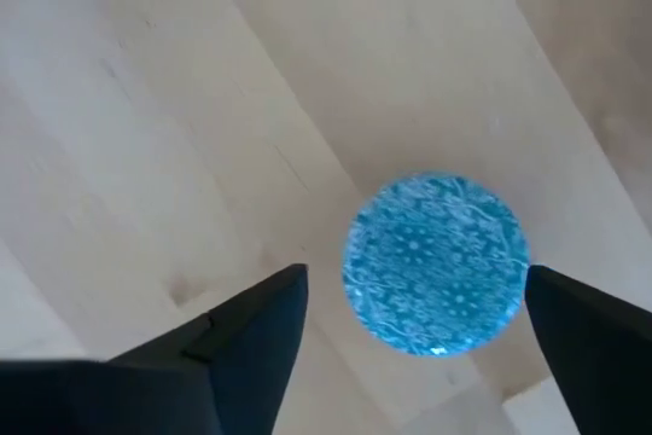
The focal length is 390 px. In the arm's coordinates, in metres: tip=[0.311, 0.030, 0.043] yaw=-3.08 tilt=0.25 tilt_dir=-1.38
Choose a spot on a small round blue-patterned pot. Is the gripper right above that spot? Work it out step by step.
Small round blue-patterned pot: at (435, 266)
Spot straight below the gripper: (419, 268)
Gap right in the image: about 0.005 m
Gap up in the image: about 0.001 m
Image right, in the arm's axes = (cos(yaw), sin(yaw)) = (cos(-3.08), sin(-3.08)) = (-0.998, -0.062)
Image up, in the arm's axes = (-sin(yaw), cos(yaw)) = (0.062, -0.998)
Move = gap right * image right + gap up * image up = 0.005 * (-0.998, -0.062) + 0.001 * (0.062, -0.998) = (-0.005, -0.001) m
Target = tip + move = (0.311, 0.030) + (-0.005, -0.001) = (0.306, 0.029) m
Distance to move = sqrt((-0.005)^2 + (-0.001)^2) = 0.005 m
Lined up (within 0.02 m)? 0.005 < 0.02, so yes
